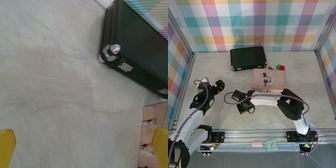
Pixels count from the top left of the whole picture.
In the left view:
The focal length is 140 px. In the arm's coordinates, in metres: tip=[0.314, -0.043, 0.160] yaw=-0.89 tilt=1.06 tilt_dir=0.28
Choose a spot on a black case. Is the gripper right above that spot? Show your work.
Black case: at (144, 49)
Where the gripper would land: (27, 146)
Error right in the image ≈ 0.236 m
Error up in the image ≈ 0.235 m
Image right, in the arm's axes = (cos(yaw), sin(yaw)) = (cos(-0.89), sin(-0.89)) = (0.629, -0.777)
Image up, in the arm's axes = (-sin(yaw), cos(yaw)) = (0.777, 0.629)
Move = error right · image right + error up · image up = 0.236 · (0.629, -0.777) + 0.235 · (0.777, 0.629) = (0.331, -0.036) m
New position = tip + move = (0.314, -0.043) + (0.331, -0.036) = (0.645, -0.079) m
Length of the move = √(0.331² + (-0.036)²) = 0.333 m
Lined up (within 0.02 m)? 0.333 ≥ 0.02, so no
